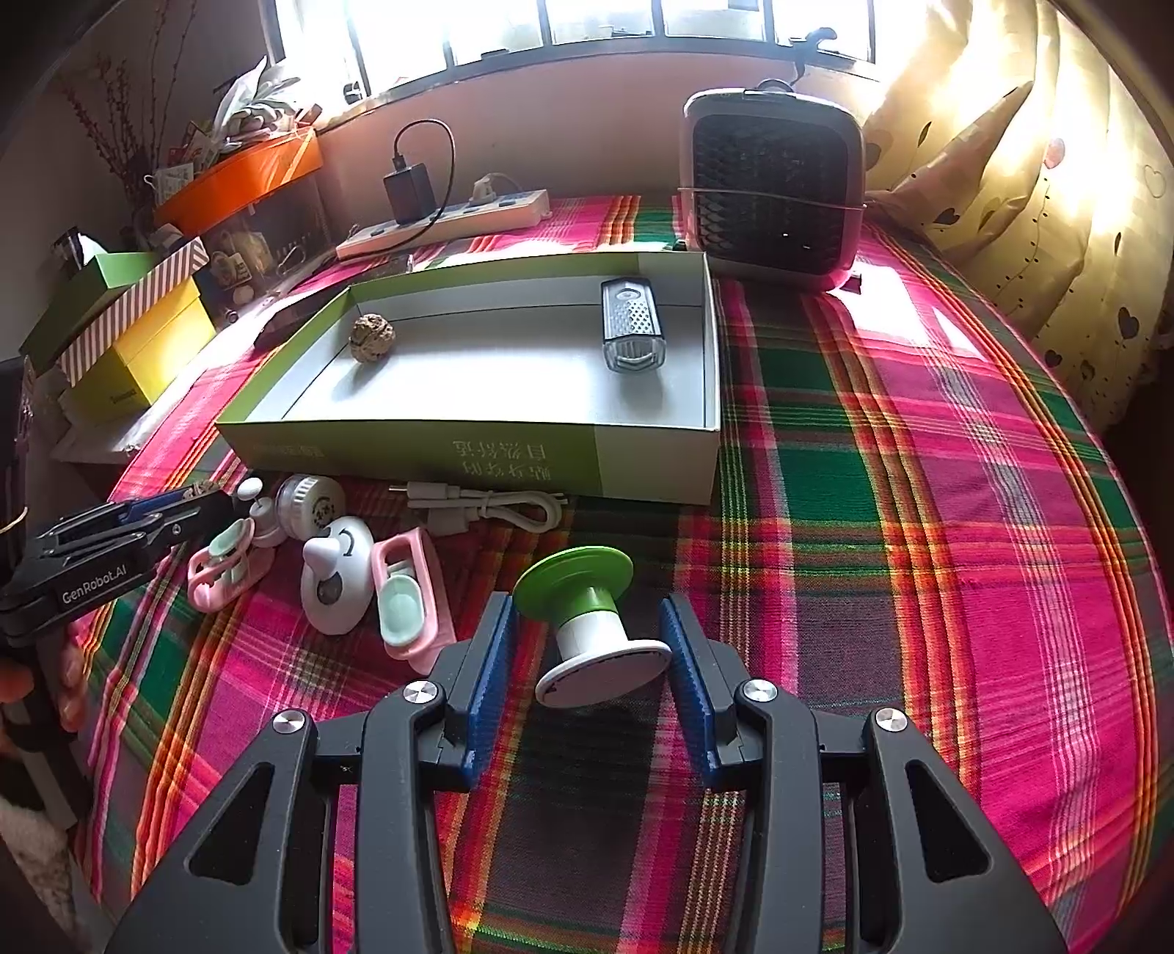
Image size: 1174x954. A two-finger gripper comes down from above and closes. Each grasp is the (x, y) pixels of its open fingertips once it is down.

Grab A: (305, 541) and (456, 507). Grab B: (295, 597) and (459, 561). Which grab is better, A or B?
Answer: B

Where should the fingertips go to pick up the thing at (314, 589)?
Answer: [[291, 585], [495, 617]]

